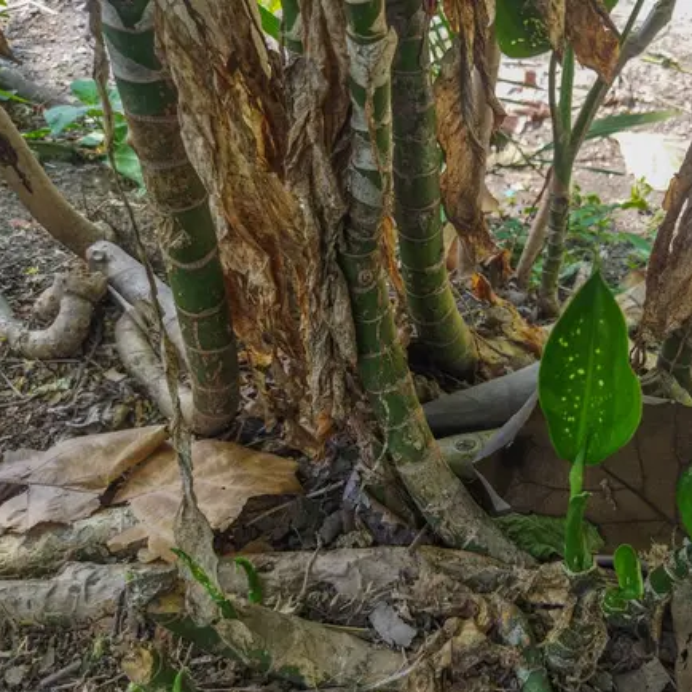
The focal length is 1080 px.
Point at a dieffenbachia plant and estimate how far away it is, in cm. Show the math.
Location: (587, 399)
Edges: (581, 571), (597, 271)
Apparent span = sqrt((597 - 581)**2 + (571 - 271)**2) = 300 px
Actual span ~ 18.3 cm
Distance = focal length * actual span / apparent span = 1080 * 18.3 / 300 = 65.9 cm
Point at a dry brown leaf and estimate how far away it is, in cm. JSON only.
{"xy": [608, 482], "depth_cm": 82.4}
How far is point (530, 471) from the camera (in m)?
0.831
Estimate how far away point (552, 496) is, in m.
0.828
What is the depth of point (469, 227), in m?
0.936
